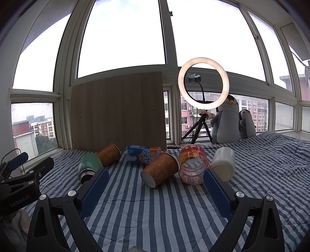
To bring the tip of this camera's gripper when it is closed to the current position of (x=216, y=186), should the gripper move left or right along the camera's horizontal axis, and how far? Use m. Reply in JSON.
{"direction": "right", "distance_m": 0.048}

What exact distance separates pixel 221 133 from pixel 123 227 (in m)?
0.620

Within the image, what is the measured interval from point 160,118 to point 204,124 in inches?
9.20

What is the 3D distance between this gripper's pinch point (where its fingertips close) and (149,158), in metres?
0.262

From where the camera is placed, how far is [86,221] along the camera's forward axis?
0.153 meters

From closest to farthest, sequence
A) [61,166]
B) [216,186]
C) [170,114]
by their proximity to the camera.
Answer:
[216,186]
[61,166]
[170,114]

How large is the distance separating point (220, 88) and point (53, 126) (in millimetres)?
1067

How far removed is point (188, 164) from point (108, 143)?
449 millimetres

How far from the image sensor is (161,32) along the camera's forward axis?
0.555m

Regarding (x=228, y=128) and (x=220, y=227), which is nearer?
(x=220, y=227)

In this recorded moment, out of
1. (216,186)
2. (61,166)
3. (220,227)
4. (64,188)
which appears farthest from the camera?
(61,166)

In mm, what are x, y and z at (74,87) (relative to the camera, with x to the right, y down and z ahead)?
(-495, -288, 565)

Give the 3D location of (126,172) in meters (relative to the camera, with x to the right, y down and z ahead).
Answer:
(-0.090, 0.122, 0.361)

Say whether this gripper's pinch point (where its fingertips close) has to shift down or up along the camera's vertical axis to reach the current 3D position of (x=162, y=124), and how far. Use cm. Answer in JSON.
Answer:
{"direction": "up", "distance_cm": 8.3}

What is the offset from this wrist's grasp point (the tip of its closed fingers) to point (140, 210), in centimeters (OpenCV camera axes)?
(-3.2, 11.5, 7.2)

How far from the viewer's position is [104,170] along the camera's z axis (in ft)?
0.333

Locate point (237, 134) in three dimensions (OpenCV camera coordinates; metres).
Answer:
(0.468, -0.002, 0.565)

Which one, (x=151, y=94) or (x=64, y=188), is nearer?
(x=64, y=188)

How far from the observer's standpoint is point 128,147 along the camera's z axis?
1.385ft

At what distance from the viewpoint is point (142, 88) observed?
56.4cm

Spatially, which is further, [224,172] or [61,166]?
[61,166]

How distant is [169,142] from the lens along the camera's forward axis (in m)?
0.682

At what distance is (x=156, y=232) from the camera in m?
0.147

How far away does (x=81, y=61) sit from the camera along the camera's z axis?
583 millimetres

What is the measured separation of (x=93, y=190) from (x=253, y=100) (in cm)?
105.5

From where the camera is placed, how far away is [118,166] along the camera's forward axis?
41.1cm

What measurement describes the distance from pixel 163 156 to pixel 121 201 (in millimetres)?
158
